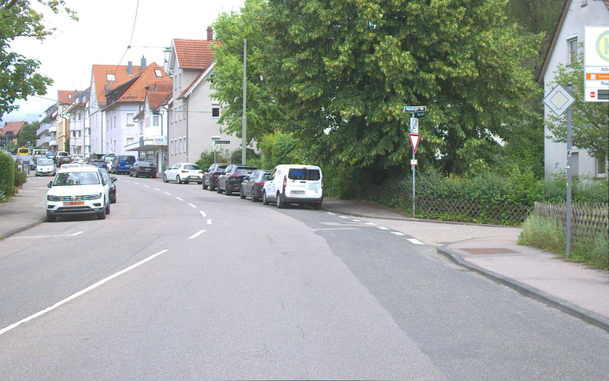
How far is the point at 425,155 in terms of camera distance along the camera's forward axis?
40793mm

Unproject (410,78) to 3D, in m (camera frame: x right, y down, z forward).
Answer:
(4.16, -4.12, 41.77)

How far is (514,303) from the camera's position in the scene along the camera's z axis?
1305 cm

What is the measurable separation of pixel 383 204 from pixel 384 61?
23.2 feet

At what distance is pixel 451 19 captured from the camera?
42.0 meters

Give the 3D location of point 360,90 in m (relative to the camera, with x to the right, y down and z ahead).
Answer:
(2.43, -3.99, 45.43)

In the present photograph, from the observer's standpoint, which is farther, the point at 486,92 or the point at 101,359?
the point at 486,92

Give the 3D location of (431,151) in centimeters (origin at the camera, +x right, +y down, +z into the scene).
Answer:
(494, -133, 4153)

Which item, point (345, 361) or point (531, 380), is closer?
point (531, 380)

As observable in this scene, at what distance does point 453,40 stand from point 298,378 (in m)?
35.8

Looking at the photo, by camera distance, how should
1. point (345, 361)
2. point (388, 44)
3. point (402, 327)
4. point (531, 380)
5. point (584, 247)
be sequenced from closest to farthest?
point (531, 380) < point (345, 361) < point (402, 327) < point (584, 247) < point (388, 44)

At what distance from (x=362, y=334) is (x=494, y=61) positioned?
33560 millimetres

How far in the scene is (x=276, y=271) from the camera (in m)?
16.6

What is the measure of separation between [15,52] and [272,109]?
43336mm

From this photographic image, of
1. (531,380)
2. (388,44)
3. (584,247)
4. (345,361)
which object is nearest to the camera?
(531,380)

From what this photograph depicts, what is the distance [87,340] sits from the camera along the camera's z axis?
9.87 m

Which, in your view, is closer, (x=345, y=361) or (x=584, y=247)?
(x=345, y=361)

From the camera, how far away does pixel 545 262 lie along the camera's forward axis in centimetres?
1845

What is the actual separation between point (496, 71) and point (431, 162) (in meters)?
5.54

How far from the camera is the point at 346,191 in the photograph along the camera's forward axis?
169ft

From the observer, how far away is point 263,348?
30.3ft

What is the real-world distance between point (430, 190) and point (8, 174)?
59.9ft

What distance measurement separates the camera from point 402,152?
43.7 metres
